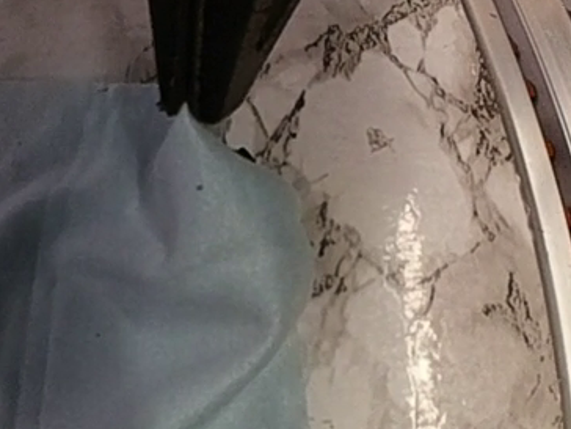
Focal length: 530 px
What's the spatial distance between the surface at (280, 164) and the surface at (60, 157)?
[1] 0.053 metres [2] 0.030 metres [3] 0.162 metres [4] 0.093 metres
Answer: 1
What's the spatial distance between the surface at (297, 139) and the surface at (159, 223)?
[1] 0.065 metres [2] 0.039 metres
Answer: 2
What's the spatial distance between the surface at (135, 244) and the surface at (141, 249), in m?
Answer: 0.002 metres
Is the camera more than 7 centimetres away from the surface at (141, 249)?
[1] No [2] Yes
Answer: 2
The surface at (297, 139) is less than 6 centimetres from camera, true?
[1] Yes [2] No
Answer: 2
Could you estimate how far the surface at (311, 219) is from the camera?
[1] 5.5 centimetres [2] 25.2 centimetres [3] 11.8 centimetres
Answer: 3
